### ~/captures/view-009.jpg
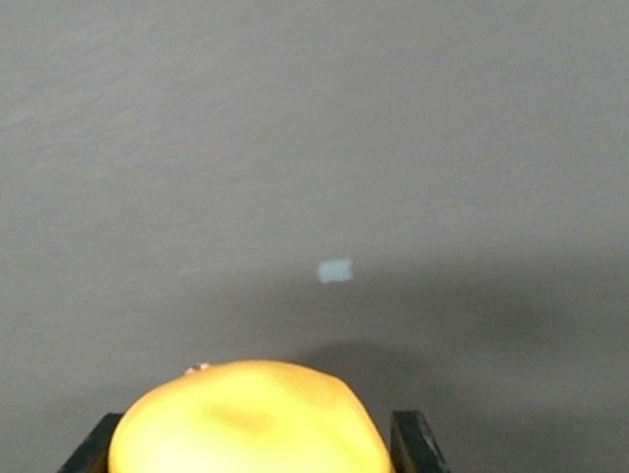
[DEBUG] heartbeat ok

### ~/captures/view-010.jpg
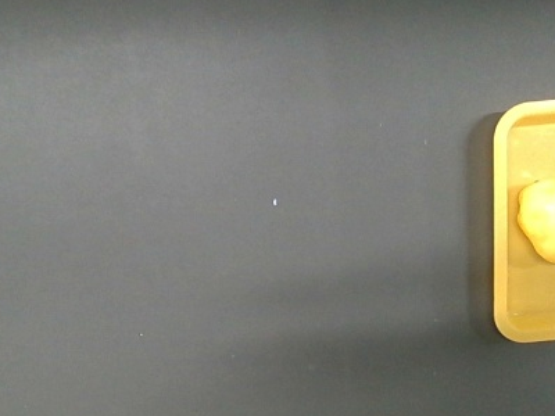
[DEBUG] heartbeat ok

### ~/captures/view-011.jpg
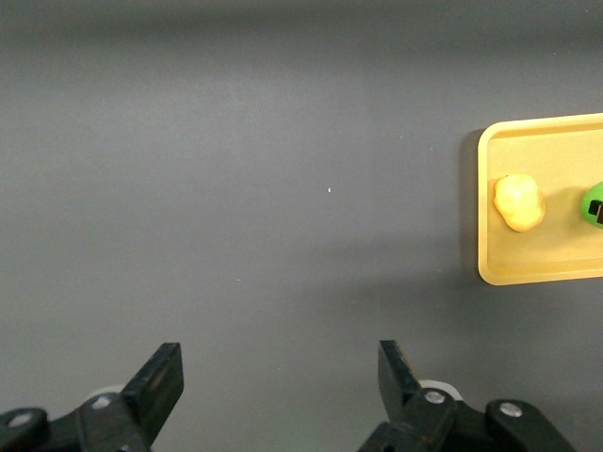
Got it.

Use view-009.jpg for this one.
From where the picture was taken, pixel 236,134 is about 20cm away.
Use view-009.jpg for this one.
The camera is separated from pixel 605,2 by 20cm.
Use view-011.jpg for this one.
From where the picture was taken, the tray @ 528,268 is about 62cm away.
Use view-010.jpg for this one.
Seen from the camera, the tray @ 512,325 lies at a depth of 62cm.
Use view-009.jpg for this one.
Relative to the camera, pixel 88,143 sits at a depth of 20cm.
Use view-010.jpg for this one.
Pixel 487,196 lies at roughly 63cm from the camera.
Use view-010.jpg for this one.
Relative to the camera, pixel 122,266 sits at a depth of 60cm.
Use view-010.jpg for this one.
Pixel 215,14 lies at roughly 59cm from the camera.
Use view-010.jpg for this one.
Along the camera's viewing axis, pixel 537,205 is 58cm out.
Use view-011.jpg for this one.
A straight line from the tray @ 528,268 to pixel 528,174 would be 16cm long.
